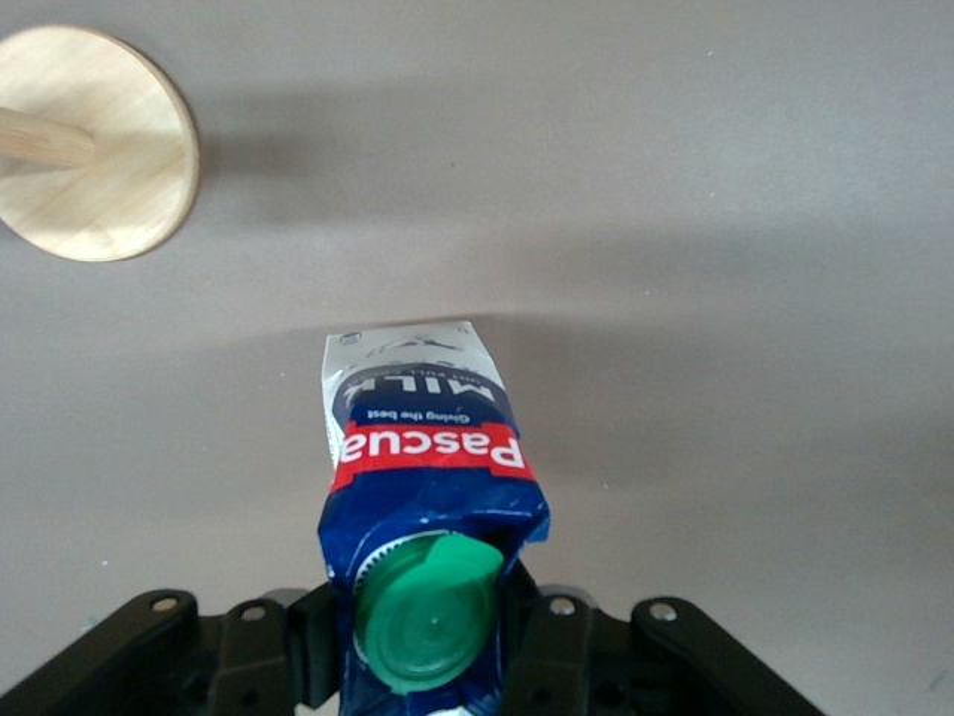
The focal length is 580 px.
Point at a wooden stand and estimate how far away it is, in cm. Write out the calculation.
Position in the image: (97, 134)
Opposite edges: (99, 33), (99, 260)
Apparent size = 260 - 33 = 227 px
True size: about 12.2 cm
Distance from the camera = focal length * true size / apparent size = 580 * 12.2 / 227 = 31.2 cm
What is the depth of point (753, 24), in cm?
32.7
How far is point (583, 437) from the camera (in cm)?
38.2
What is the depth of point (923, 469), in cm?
39.4
